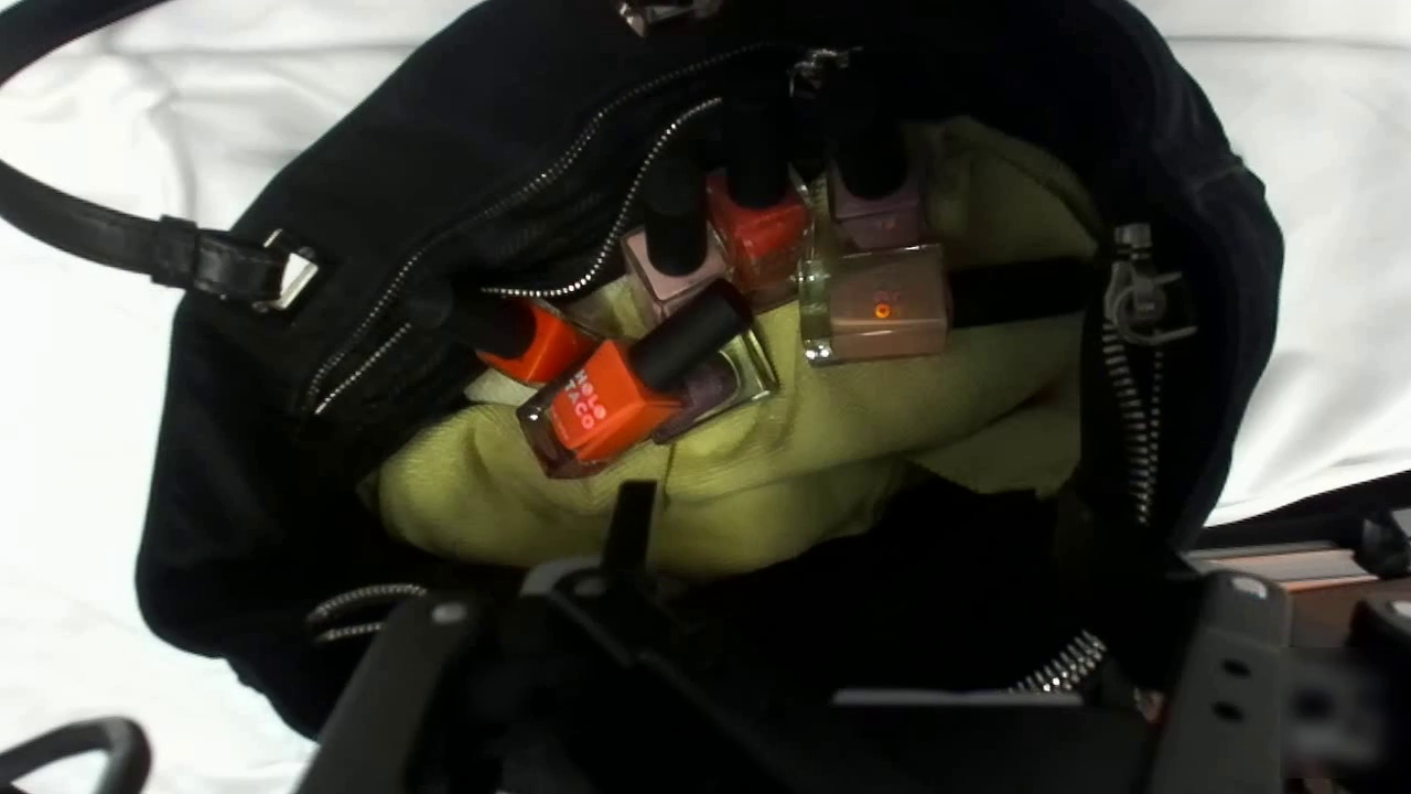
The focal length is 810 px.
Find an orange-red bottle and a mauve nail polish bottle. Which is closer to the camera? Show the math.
Orange-red bottle: pixel (600, 409), depth ≈ 23.5 cm
Mauve nail polish bottle: pixel (874, 172), depth ≈ 20.7 cm
Depths: 20.7 < 23.5
Answer: mauve nail polish bottle
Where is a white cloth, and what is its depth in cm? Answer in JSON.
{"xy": [163, 114], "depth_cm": 28.4}
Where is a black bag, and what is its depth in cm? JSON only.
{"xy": [467, 178], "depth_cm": 20.4}
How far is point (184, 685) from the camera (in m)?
0.48
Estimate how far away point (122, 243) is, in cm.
18.5
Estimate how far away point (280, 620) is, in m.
0.19
